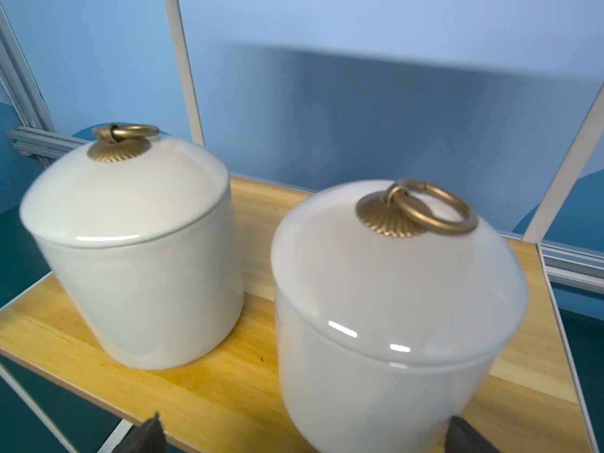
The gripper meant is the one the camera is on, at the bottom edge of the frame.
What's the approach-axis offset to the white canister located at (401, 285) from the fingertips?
It's 0.014 metres.
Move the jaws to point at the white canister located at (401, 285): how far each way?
Adjust 0.029 metres right and 0.043 metres up.
